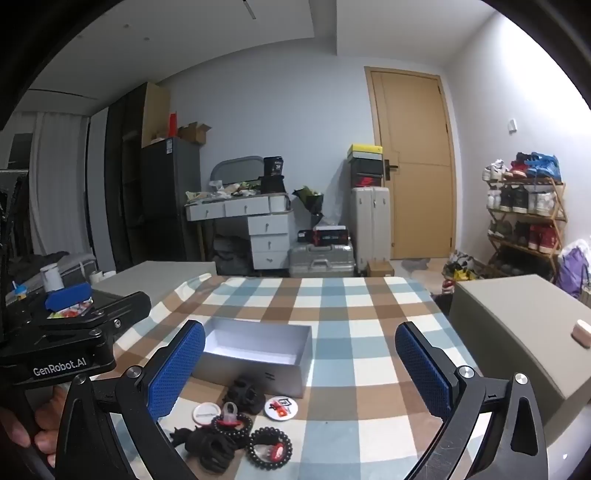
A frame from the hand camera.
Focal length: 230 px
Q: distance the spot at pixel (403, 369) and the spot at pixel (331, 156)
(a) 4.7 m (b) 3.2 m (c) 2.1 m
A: c
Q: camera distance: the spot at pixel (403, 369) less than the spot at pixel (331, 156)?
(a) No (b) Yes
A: b
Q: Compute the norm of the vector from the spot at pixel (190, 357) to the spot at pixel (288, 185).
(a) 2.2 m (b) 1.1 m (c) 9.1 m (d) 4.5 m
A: a
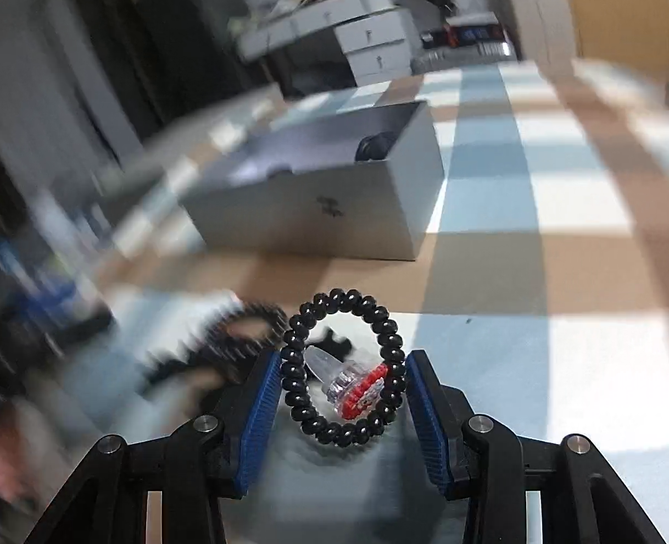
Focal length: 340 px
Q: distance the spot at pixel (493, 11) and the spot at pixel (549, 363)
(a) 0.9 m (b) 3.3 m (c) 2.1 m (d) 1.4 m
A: c
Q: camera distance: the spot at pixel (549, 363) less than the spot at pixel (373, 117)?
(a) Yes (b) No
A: a
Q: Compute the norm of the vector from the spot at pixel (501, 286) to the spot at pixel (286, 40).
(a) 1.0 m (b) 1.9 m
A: b
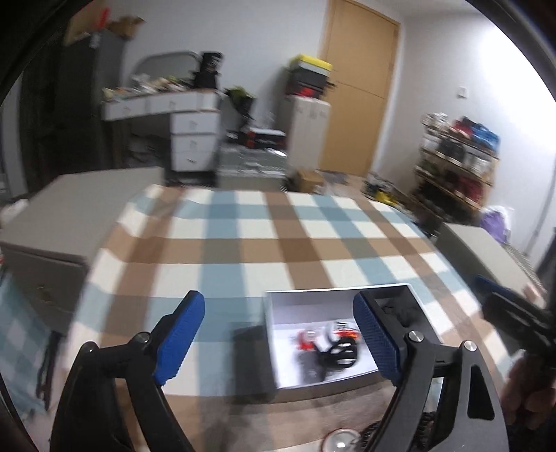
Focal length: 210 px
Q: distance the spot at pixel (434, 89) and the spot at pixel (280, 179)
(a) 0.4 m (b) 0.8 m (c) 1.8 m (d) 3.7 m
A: c
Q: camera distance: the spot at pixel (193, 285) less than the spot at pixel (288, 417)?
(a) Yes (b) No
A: b
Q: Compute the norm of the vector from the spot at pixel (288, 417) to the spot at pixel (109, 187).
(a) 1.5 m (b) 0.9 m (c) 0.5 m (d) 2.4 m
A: c
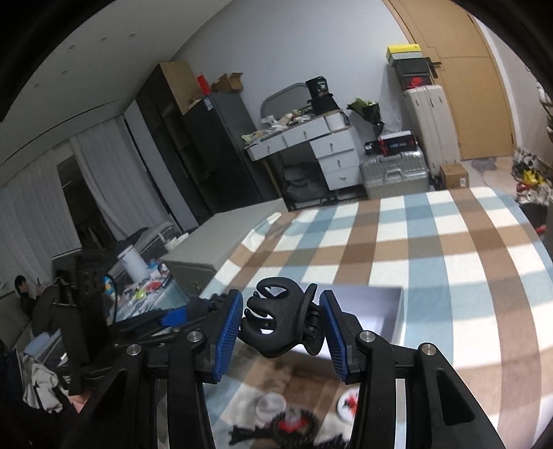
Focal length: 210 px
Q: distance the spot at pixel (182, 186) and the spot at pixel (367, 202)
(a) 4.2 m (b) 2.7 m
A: b
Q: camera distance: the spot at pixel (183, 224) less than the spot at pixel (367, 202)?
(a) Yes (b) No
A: b
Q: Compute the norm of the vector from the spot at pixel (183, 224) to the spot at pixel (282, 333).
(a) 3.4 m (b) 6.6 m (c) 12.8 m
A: a
